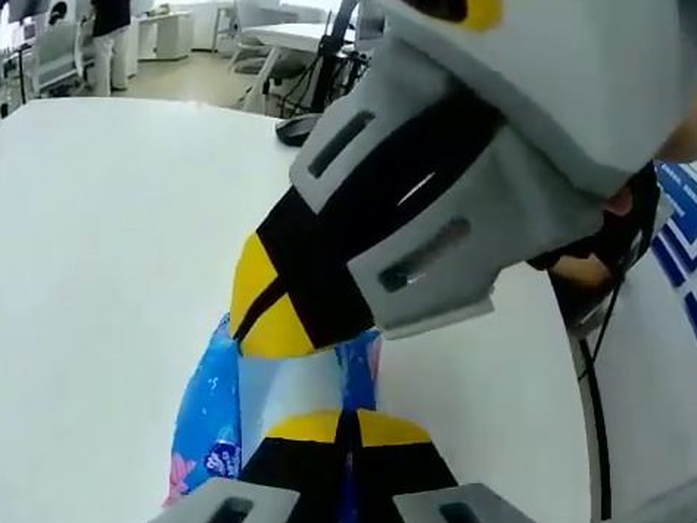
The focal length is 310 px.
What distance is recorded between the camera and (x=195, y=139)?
358 mm

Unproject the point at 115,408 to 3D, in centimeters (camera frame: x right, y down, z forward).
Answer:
(-14.4, 9.0, 13.6)

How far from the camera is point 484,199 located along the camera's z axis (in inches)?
2.62

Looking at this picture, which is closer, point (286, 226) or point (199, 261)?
point (286, 226)

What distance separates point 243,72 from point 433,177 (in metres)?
2.290

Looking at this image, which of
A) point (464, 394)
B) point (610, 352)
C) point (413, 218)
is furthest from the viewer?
point (610, 352)

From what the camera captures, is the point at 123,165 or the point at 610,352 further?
the point at 610,352

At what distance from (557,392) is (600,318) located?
2.357ft

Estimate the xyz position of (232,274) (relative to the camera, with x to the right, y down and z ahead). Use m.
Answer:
(-0.091, 0.010, 0.231)

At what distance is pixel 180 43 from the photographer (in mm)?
2767

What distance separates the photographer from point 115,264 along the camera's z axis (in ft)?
0.668

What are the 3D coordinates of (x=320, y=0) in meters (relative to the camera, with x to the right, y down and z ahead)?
(-0.342, -3.142, 2.751)

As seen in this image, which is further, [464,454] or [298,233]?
[464,454]

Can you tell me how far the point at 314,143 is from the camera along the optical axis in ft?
0.312

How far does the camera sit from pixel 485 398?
208 mm

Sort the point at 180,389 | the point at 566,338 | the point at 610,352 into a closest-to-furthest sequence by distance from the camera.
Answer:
the point at 180,389, the point at 566,338, the point at 610,352

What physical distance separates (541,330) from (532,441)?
0.125m

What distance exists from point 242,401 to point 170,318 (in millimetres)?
110

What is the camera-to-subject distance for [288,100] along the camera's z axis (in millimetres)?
2142

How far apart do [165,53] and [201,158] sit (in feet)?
13.502

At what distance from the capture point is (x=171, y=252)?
0.749 ft

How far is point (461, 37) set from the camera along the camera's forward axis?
45 millimetres

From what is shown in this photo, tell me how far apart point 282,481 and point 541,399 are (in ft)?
0.826
